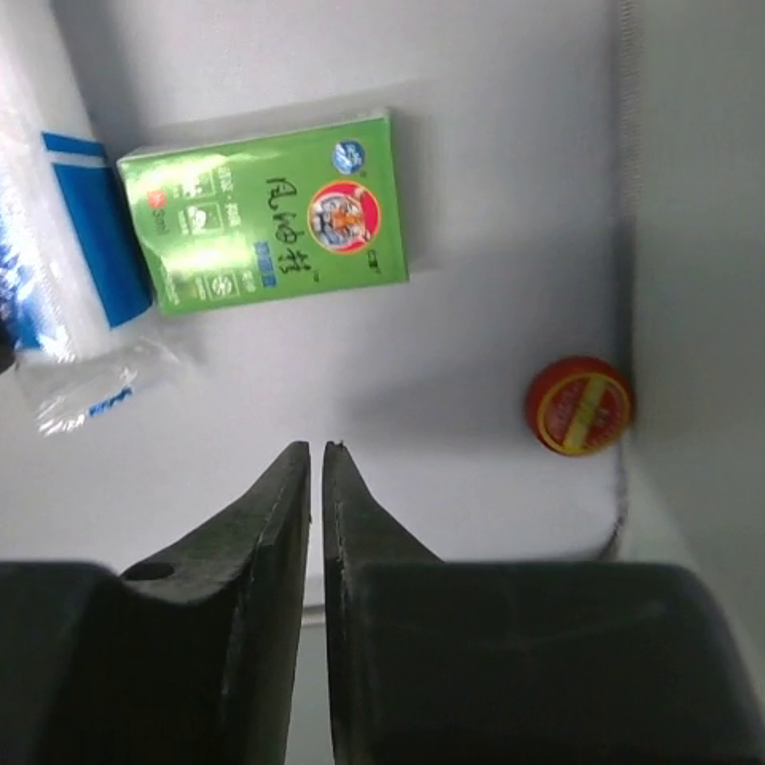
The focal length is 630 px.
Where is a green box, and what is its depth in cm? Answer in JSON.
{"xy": [274, 215], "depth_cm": 13.2}
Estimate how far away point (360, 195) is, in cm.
12.9
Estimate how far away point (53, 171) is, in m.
0.120
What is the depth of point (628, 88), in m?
0.135
